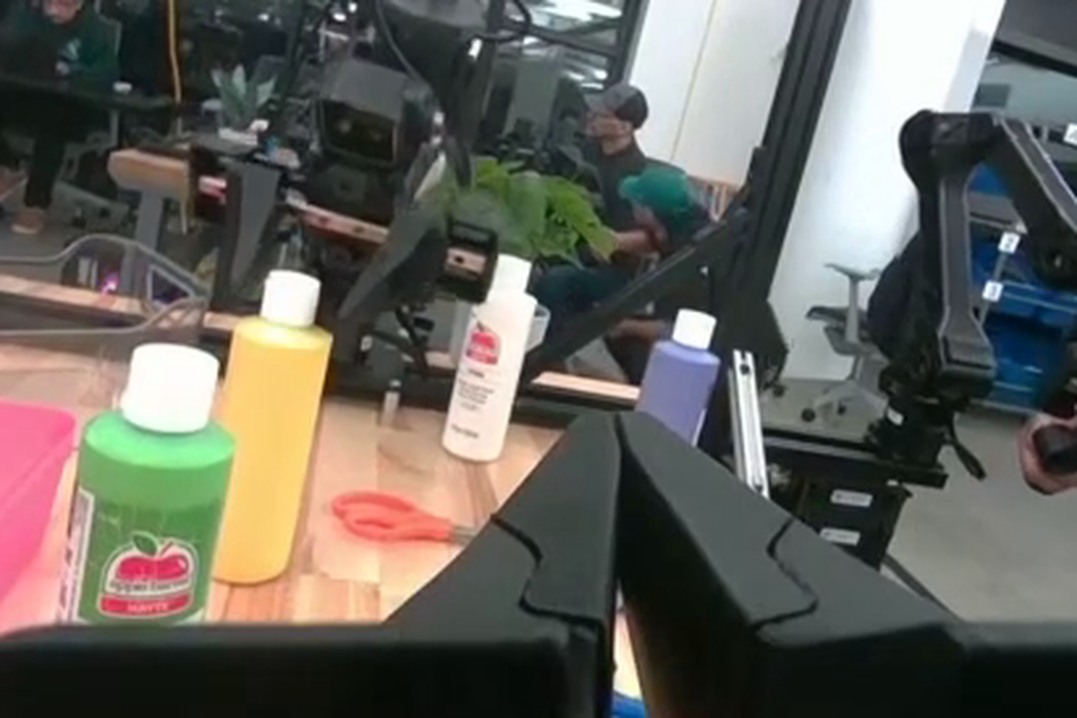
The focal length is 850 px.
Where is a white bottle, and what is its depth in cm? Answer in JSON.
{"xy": [491, 362], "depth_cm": 66.3}
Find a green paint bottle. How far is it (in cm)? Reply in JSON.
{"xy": [153, 512], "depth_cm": 27.4}
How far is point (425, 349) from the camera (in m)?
0.798
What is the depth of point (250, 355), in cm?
42.2
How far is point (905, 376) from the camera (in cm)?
90.5
